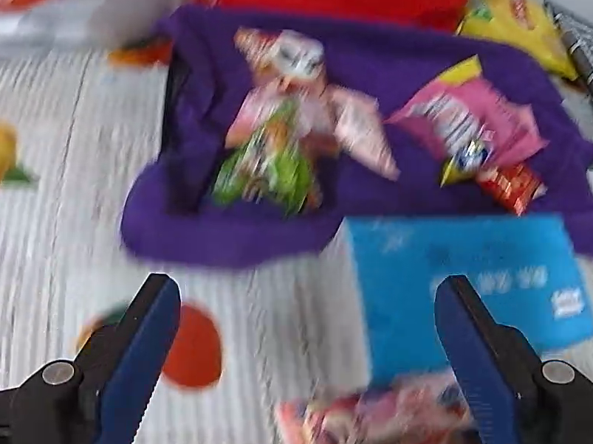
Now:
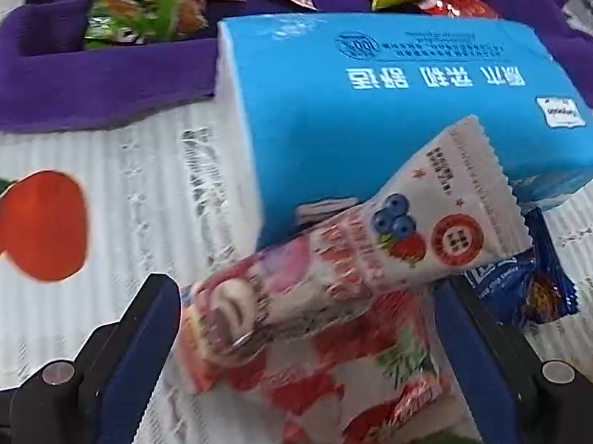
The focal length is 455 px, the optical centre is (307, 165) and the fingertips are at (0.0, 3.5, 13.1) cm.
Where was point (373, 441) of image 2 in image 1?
out of view
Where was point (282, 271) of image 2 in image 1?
[376, 412]
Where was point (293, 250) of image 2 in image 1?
[386, 401]
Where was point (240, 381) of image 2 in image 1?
out of view
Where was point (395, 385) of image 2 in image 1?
out of view
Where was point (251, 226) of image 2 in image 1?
[353, 376]
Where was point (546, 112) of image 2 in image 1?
[556, 305]
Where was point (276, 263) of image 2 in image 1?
[373, 407]
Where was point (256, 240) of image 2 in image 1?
[359, 388]
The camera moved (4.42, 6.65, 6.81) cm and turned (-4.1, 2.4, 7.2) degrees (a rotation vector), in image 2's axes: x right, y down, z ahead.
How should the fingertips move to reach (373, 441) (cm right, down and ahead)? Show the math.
In image 1: out of view, so can't triangulate
Depth: about 12.0 cm
Right of the camera: about 2.0 cm
Down from the camera: about 8.5 cm
From the fingertips = (right, down, depth) - fingertips = (2.0, 8.5, 12.0) - (0.0, 3.5, 13.1) = (2.0, 5.0, -1.1) cm
Between the fingers? no
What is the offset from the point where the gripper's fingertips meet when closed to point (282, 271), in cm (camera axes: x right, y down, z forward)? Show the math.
In image 1: (376, 412)
Lens distortion: too large to triangulate
Depth: about 12.3 cm
Right of the camera = (x - centre x) * depth / focal length = (282 - 307) * 12.3 / 455 = -0.7 cm
Down from the camera = (y - centre y) * depth / focal length = (271 - 165) * 12.3 / 455 = 2.9 cm
From the fingertips = (right, down, depth) - fingertips = (-0.7, 2.9, 12.3) - (0.0, 3.5, 13.1) = (-0.7, -0.6, -0.8) cm
Between the fingers? yes
